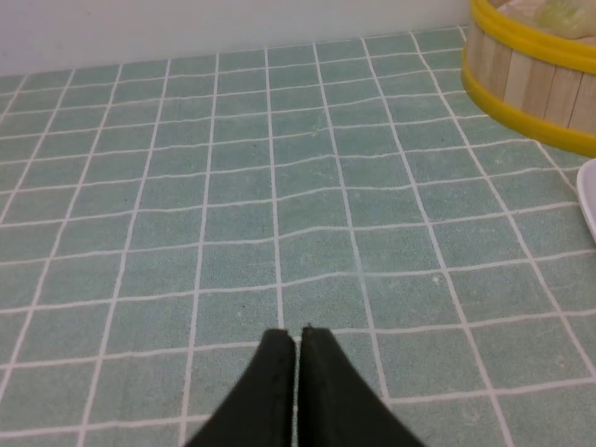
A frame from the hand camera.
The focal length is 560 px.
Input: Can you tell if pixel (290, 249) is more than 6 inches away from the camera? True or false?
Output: True
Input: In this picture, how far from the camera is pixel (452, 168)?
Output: About 14.8 inches
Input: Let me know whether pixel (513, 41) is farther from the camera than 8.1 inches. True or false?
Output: True
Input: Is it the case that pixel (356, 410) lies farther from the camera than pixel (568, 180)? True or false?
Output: False
